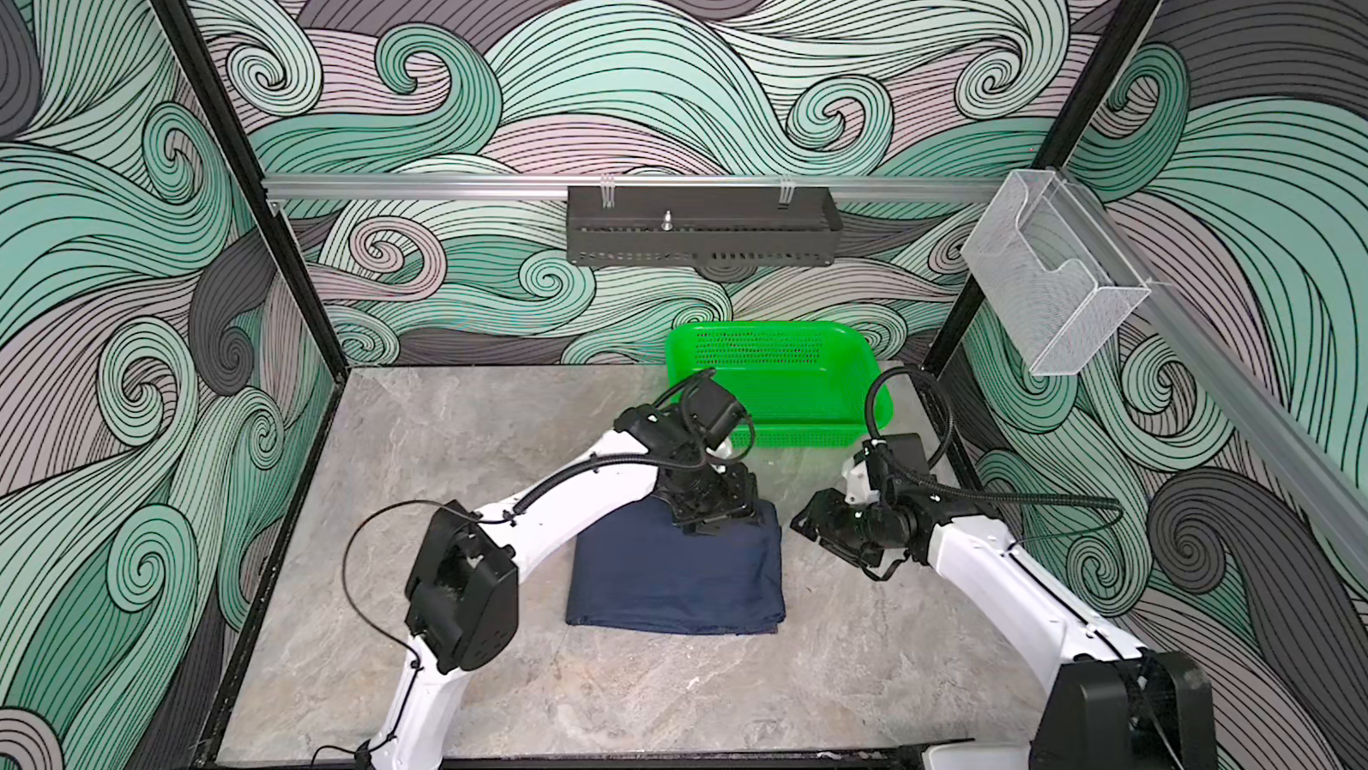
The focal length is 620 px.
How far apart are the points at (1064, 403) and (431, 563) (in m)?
0.944
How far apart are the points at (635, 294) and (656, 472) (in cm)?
62.7
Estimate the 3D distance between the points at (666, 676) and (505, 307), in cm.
71.5
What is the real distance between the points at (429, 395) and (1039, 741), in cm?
104.5
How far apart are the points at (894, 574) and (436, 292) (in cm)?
89.6
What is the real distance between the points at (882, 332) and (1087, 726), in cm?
94.5
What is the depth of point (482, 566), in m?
0.498
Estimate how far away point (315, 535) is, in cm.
99.9
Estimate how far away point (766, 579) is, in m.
0.891
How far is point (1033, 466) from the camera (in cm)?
100.6
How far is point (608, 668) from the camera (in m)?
0.866
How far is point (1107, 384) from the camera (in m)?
0.861
